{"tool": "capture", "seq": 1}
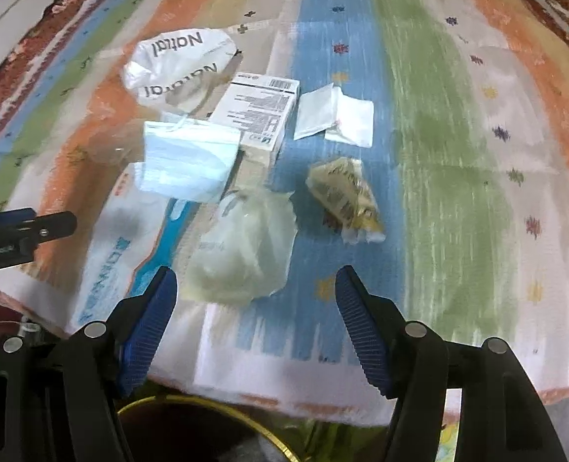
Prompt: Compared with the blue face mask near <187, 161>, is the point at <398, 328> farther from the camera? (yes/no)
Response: no

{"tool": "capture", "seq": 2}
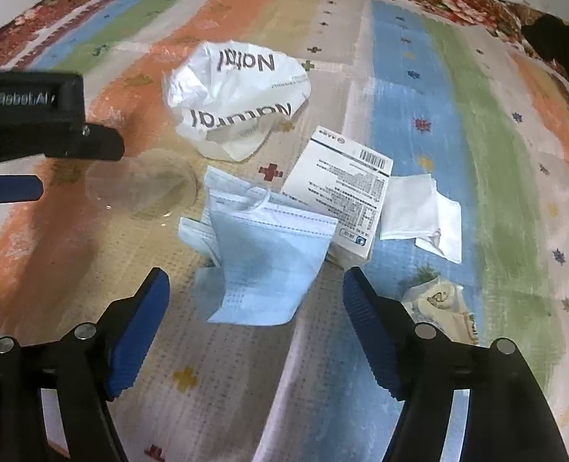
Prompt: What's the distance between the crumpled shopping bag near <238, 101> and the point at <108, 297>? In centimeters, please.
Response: 17.8 cm

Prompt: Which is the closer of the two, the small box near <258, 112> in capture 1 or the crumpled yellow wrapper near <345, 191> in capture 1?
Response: the crumpled yellow wrapper

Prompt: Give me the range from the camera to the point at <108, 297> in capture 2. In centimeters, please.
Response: 18.3 cm

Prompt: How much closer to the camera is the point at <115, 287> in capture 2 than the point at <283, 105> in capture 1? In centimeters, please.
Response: 8.7 cm

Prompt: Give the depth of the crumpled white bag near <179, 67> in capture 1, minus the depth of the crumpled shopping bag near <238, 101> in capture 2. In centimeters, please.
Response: 6.6 cm

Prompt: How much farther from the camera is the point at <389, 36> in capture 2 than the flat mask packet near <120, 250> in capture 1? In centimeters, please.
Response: 16.0 cm

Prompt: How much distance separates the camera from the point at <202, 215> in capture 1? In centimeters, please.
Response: 26.4 cm

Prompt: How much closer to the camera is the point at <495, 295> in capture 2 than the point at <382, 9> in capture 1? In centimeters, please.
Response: 15.5 cm

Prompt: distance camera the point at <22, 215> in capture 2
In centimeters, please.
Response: 20.7 cm

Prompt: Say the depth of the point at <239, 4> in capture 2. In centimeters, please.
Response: 45.0 cm

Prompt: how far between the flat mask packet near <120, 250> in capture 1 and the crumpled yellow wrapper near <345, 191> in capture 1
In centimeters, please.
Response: 20.3 cm

